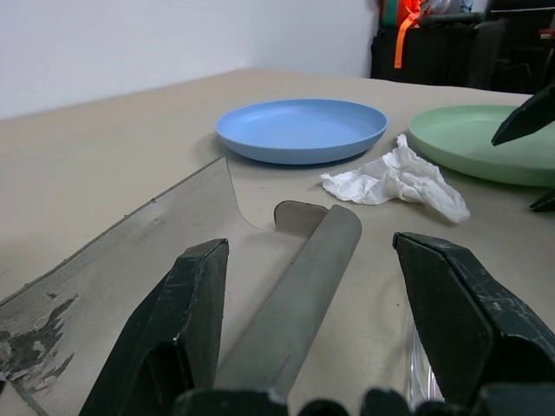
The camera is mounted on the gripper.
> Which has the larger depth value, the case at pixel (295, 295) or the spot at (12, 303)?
case at pixel (295, 295)
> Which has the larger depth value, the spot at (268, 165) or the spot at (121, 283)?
spot at (268, 165)
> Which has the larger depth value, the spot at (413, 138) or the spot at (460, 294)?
spot at (413, 138)
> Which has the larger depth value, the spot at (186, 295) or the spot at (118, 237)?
spot at (118, 237)
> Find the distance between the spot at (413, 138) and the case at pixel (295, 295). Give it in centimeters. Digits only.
25.1
